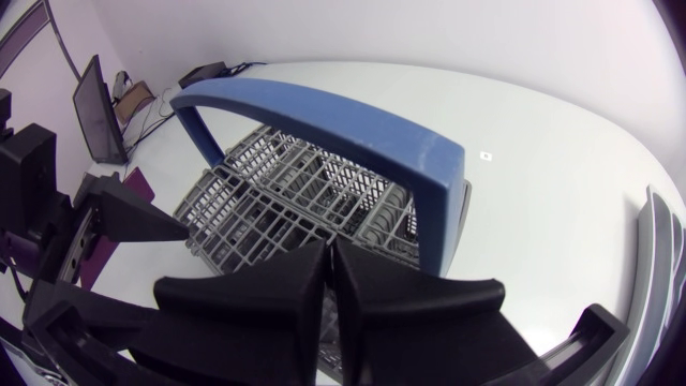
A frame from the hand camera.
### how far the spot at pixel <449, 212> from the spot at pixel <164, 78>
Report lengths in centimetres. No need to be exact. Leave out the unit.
178

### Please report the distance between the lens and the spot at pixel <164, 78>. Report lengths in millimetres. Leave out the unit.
1231

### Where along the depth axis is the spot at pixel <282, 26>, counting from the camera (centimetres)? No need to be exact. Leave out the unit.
61

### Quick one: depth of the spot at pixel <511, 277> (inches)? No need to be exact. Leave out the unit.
8

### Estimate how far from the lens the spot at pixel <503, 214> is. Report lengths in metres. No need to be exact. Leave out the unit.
0.24

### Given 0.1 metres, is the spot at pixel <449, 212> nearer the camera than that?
yes

